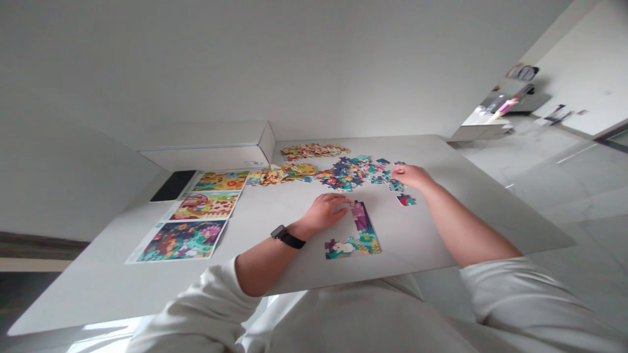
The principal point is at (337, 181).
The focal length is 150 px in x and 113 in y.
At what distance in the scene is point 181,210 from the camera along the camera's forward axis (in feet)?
1.52

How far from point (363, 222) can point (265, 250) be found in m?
0.26

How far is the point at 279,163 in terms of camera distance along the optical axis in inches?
24.14

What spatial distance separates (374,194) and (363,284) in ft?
1.03

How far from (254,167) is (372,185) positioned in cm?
44.6

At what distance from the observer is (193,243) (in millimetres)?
389

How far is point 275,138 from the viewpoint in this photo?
0.73m

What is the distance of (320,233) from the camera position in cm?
40.4

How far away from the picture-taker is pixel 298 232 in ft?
1.12

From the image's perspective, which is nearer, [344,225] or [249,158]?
[344,225]

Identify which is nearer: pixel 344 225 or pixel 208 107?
pixel 344 225

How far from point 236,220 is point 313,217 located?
241 mm

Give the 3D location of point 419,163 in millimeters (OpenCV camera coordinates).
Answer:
(338, -100, 638)

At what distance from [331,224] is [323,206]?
64 millimetres

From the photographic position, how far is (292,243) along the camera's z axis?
33.3 cm

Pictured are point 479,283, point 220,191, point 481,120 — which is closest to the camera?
point 479,283

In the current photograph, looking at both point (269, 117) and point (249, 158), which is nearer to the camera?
point (249, 158)

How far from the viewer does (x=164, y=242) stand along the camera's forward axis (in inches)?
15.44

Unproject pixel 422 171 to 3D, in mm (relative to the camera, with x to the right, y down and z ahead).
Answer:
(239, -35, 434)

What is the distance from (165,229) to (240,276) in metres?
0.34

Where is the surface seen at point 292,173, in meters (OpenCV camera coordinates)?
(-0.161, -0.037, 0.549)

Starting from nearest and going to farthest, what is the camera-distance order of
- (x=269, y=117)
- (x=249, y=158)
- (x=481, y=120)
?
(x=249, y=158), (x=269, y=117), (x=481, y=120)

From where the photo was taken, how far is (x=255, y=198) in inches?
19.25
